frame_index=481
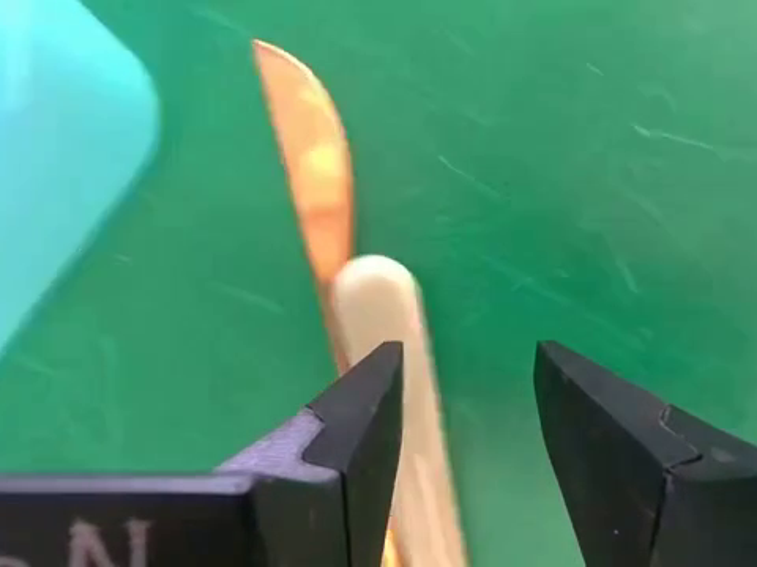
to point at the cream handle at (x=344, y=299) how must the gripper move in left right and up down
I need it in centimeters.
left: 3.1 cm, then up: 0.9 cm
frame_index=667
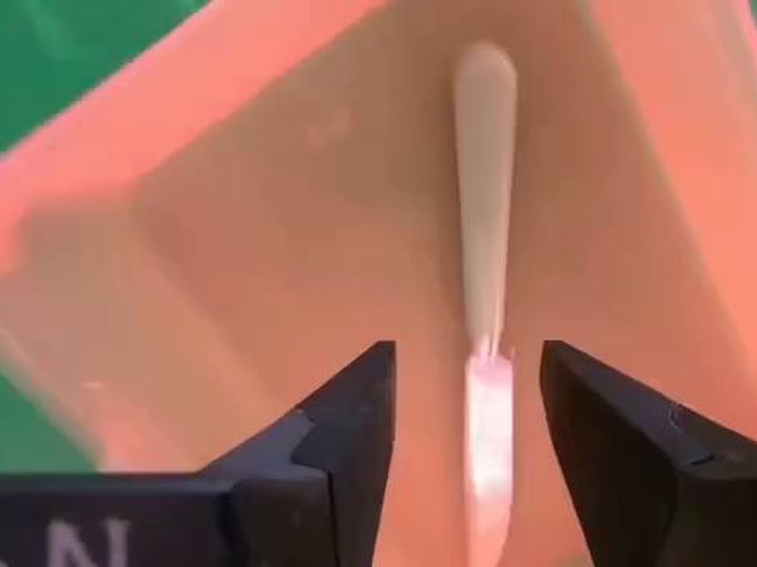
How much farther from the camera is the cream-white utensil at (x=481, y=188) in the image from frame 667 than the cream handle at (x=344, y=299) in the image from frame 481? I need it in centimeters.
5.5 cm
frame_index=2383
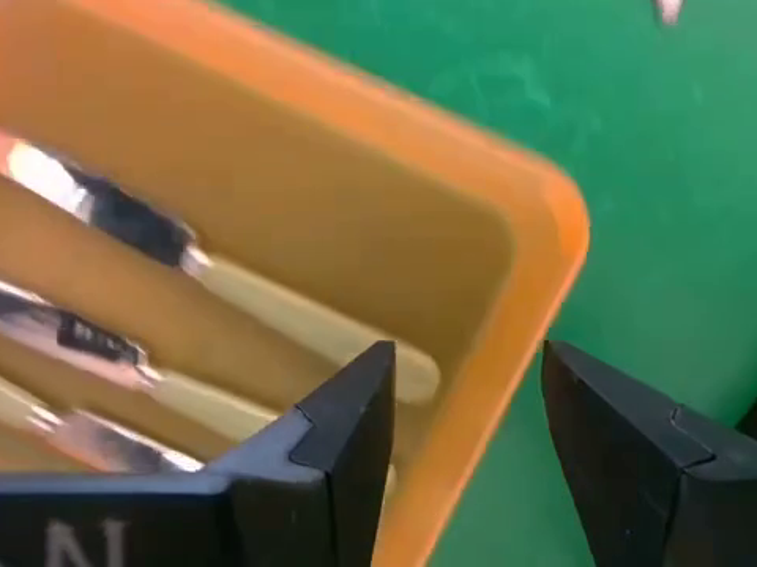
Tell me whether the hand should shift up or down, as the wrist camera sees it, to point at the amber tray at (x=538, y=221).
up
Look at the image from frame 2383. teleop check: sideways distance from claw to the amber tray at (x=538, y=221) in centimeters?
right: 2.9 cm
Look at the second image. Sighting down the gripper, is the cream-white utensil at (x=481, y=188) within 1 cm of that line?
no
